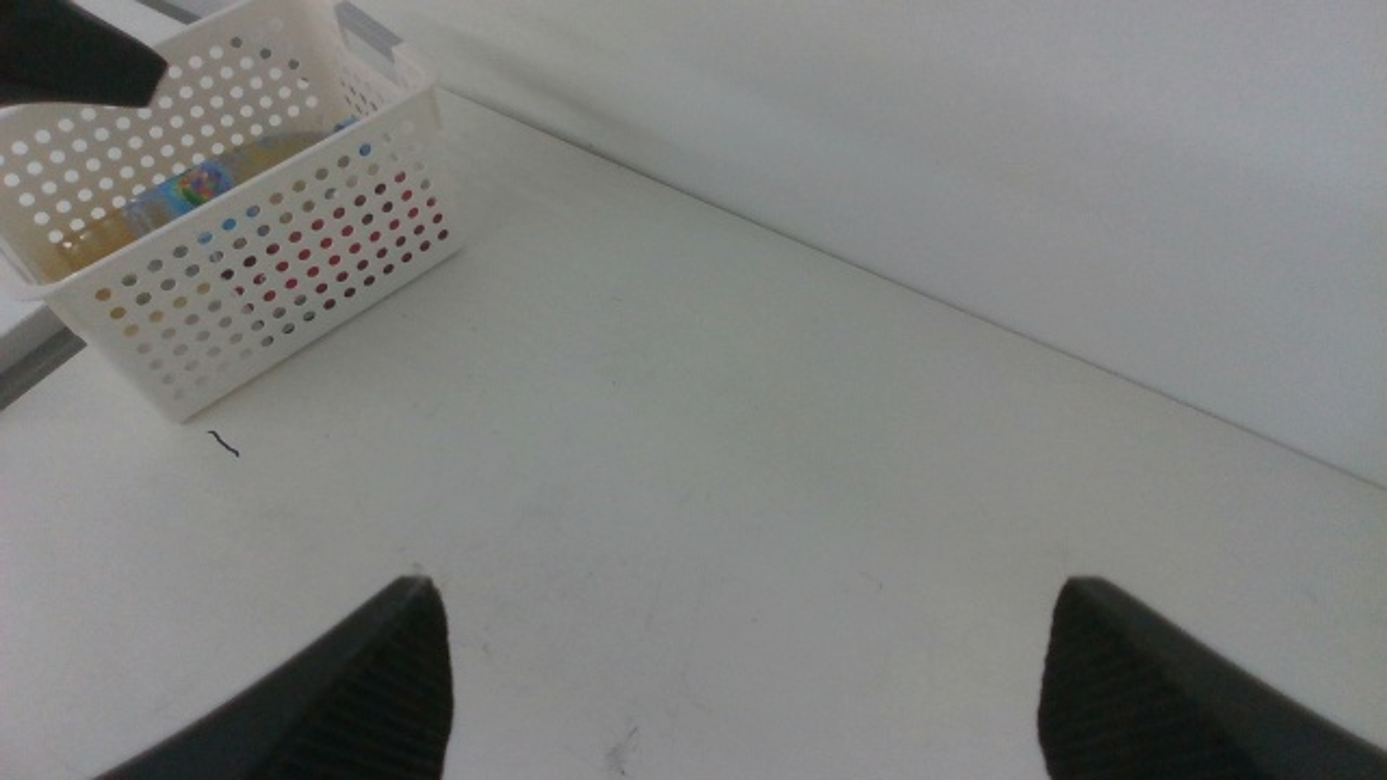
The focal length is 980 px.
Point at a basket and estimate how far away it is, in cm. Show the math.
Pixel: (256, 271)
Endpoints: (44, 298), (425, 65)
Span in pixels = √((425 − 44)² + (298 − 65)²) = 447 px
Real span ≈ 25.8 cm
Depth = focal length × real span ÷ span in pixels = 980 × 25.8 ÷ 447 = 56.6 cm
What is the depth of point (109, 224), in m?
0.68
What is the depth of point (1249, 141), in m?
0.48
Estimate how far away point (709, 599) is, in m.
0.55
